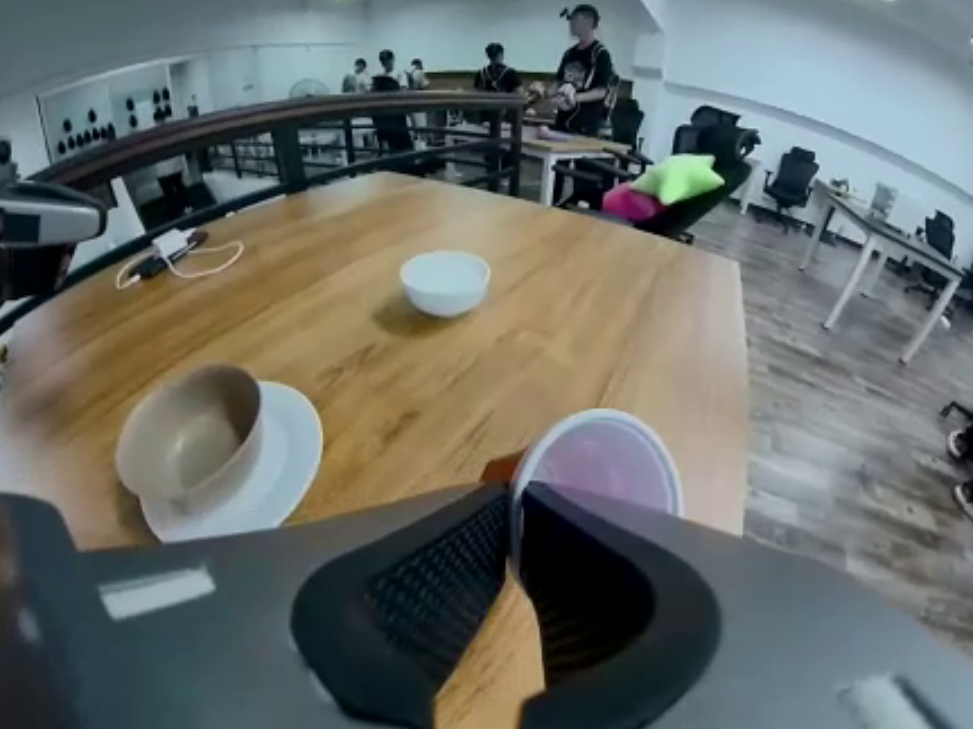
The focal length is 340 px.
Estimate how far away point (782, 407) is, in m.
1.335
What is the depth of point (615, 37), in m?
3.847
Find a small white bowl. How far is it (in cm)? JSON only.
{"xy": [441, 283], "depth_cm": 40.5}
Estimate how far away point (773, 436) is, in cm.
120.2
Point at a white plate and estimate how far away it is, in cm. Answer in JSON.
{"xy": [290, 450], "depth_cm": 21.8}
